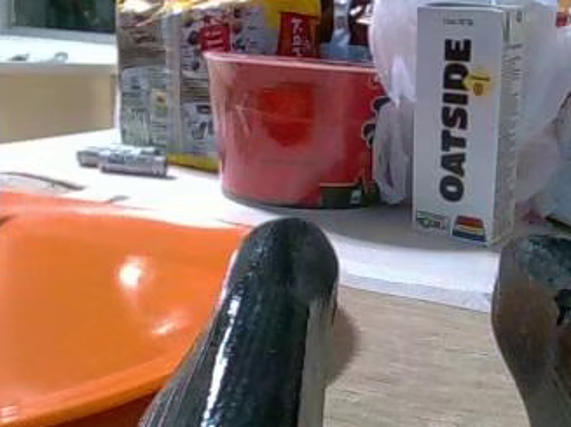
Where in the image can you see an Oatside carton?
(x=465, y=121)
